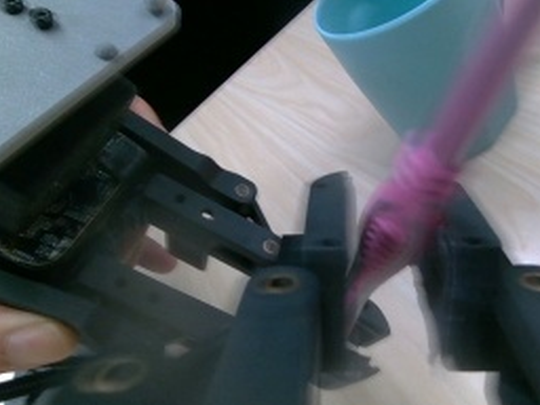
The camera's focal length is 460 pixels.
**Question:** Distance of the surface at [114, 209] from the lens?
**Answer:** The image puts the surface at [114, 209] at a depth of 15.1 cm.

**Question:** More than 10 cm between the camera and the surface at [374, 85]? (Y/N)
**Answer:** Y

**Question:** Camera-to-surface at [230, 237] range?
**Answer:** By my estimate, the surface at [230, 237] is 15.6 cm from the camera.

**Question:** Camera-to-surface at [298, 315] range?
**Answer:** Seen from the camera, the surface at [298, 315] lies at a depth of 6.2 cm.

